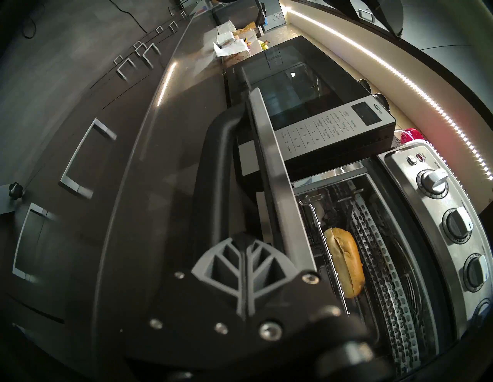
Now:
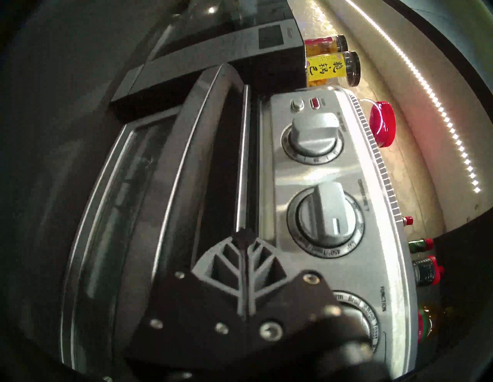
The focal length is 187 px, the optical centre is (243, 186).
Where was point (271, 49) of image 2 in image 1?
[376, 125]
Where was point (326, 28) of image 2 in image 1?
hidden
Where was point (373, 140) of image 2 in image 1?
[456, 177]
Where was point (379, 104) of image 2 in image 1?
[409, 132]
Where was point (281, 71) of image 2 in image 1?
[380, 137]
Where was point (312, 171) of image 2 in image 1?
[441, 202]
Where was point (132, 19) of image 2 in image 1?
[215, 97]
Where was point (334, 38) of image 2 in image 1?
hidden
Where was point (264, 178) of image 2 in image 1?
[420, 212]
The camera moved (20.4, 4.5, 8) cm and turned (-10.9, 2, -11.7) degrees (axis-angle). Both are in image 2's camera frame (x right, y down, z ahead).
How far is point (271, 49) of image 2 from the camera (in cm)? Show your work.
Same point in image 1: (376, 125)
Lens distortion: too large to triangulate
Depth by eye ~ 19.7 cm
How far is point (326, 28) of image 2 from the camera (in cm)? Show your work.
Same point in image 1: hidden, so can't triangulate
Depth by eye ~ 84.9 cm
